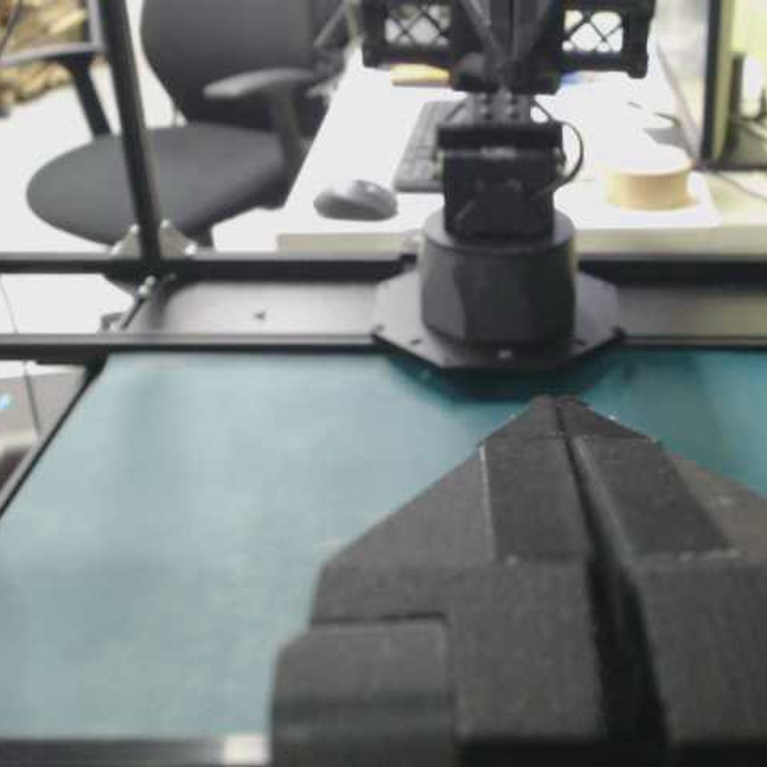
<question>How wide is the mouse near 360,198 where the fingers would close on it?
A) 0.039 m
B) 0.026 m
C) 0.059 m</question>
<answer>A</answer>
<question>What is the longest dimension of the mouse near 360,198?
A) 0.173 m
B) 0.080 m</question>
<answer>B</answer>
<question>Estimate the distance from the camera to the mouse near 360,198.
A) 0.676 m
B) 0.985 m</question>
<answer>B</answer>
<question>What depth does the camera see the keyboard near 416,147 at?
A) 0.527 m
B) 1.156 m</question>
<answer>B</answer>
